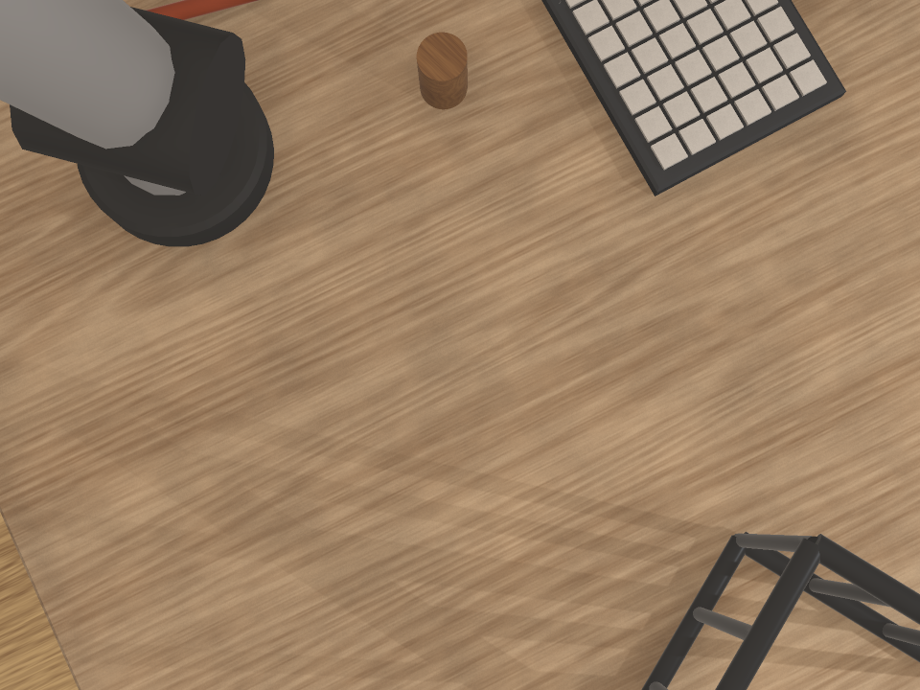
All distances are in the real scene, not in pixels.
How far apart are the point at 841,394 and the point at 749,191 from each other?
0.133 meters

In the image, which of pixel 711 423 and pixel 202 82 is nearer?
pixel 202 82

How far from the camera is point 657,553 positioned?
74.2 cm

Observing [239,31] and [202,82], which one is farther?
[239,31]

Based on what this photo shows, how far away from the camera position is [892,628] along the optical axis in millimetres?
707

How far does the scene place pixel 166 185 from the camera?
2.138ft

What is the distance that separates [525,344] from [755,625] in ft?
0.801

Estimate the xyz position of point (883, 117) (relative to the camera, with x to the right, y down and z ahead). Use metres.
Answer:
(0.256, -0.138, 0.777)

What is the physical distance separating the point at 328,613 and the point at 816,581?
27.6 cm

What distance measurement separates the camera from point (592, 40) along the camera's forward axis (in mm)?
768

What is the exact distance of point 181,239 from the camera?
74.5 centimetres

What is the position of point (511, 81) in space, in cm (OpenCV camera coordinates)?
(3.1, -16.0, 78.2)

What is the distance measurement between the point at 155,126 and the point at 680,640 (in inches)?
15.66

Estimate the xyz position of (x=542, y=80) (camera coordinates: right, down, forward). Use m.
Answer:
(0.051, -0.161, 0.782)

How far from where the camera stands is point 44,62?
478 mm

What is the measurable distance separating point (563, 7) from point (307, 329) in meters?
0.248

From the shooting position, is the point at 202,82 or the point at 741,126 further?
the point at 741,126

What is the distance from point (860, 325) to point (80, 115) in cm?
45.9

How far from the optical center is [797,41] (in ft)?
2.515

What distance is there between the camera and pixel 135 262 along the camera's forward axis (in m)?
0.768

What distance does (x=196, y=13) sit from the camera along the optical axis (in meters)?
0.781
